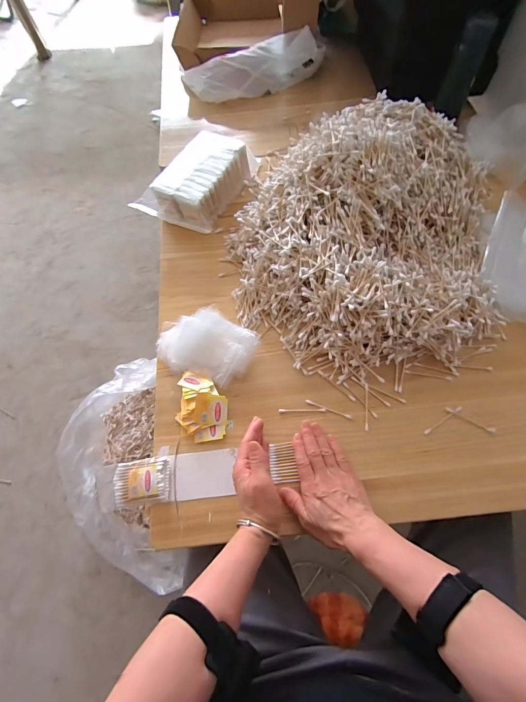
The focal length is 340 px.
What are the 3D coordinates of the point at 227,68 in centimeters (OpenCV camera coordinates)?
(-8.4, -66.3, 79.9)

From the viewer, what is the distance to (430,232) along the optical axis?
22.80 inches

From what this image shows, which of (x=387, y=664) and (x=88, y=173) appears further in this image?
(x=88, y=173)

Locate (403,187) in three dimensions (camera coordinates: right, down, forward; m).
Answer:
(0.223, -0.260, 0.540)

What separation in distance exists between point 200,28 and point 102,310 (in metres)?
0.904

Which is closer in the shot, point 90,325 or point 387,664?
point 387,664

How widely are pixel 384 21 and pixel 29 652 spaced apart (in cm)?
166.2

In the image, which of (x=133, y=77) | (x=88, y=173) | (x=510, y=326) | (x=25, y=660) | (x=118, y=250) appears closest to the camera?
(x=510, y=326)

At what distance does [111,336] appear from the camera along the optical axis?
1.138 m

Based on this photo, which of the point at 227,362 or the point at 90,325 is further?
the point at 90,325

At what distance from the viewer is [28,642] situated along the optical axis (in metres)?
0.842

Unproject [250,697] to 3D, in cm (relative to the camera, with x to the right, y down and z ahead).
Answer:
(-1.2, 33.2, 32.7)

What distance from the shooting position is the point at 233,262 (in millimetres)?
622

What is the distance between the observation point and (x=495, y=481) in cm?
44.1

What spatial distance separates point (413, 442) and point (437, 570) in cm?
17.1

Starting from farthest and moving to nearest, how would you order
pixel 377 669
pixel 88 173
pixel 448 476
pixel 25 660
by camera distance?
pixel 88 173 > pixel 25 660 > pixel 448 476 > pixel 377 669

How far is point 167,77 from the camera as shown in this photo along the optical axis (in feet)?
2.900

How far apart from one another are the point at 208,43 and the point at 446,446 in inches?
48.16

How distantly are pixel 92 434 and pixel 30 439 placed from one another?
0.341 metres

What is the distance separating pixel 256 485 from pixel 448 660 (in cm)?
22.4

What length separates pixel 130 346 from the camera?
1118 millimetres

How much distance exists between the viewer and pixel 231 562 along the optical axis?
35.4 centimetres

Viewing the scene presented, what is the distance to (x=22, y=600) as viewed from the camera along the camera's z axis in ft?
2.890
